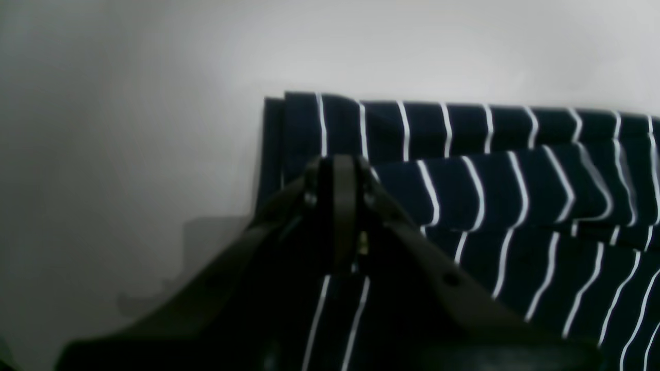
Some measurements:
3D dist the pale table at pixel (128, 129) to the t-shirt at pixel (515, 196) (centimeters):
27.1
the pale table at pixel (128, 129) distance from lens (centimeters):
20.8
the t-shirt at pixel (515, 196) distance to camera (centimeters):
16.7
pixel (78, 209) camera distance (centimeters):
21.4
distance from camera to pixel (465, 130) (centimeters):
17.1
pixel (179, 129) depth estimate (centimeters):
20.3
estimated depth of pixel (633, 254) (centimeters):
16.8
